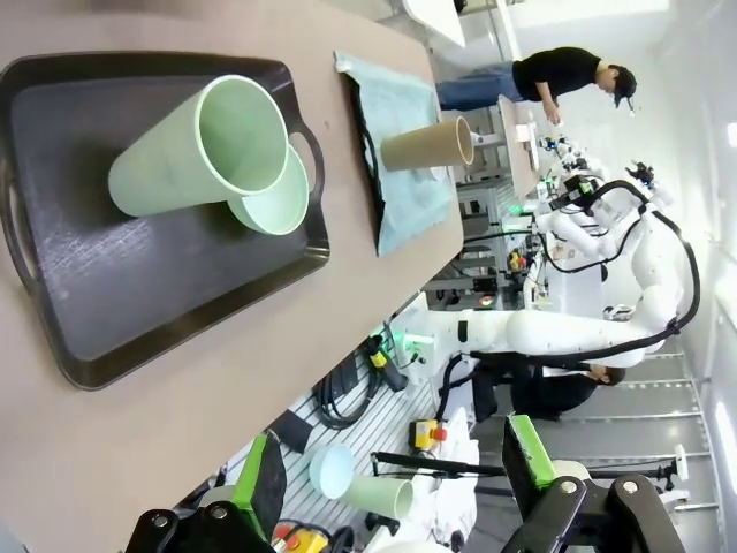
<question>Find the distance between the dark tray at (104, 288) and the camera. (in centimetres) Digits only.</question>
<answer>32.2</answer>
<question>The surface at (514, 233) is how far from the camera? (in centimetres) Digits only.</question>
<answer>241.4</answer>
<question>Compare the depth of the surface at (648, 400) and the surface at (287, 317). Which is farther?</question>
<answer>surface at (648, 400)</answer>
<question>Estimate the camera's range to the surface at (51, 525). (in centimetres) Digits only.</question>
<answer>24.3</answer>
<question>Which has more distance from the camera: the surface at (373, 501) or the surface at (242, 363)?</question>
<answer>surface at (373, 501)</answer>
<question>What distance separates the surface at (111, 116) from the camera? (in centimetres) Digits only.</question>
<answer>32.2</answer>
